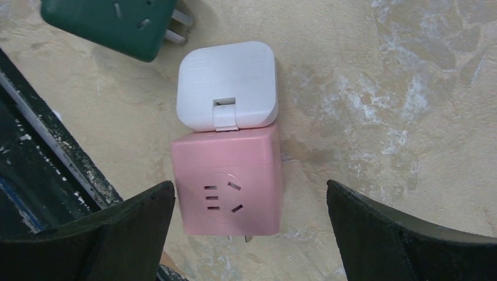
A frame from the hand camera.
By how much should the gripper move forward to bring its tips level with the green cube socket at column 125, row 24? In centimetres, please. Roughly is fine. Around 6 cm to go.
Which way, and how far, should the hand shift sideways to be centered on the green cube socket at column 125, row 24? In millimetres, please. For the green cube socket at column 125, row 24: 68 mm left.
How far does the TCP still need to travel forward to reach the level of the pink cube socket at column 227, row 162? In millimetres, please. Around 6 mm forward.
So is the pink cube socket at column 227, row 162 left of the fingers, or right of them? Should be left.
